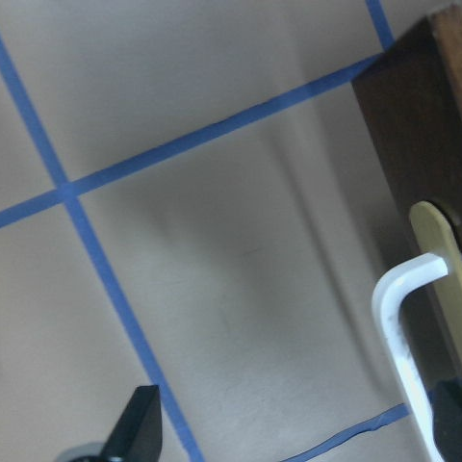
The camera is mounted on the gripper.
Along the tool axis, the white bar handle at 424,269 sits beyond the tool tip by 2 centimeters.
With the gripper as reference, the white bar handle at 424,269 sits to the right.
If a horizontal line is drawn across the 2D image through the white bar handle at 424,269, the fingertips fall below it.
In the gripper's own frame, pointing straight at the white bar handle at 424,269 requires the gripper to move up.
